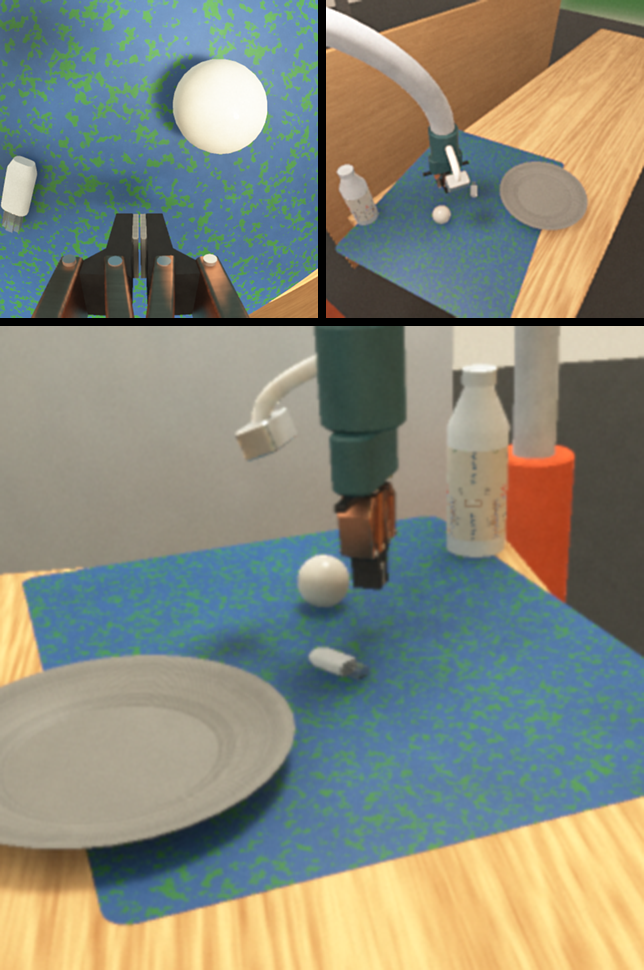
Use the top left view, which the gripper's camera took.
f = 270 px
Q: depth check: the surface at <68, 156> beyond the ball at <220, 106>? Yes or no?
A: Yes.
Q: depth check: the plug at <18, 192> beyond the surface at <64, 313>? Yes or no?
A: Yes.
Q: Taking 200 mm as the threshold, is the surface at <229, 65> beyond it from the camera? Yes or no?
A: No.
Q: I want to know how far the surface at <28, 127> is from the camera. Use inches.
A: The depth is 5.4 in.
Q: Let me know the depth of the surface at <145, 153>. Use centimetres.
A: That's 14.8 cm.
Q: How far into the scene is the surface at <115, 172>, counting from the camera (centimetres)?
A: Its depth is about 15.0 cm.
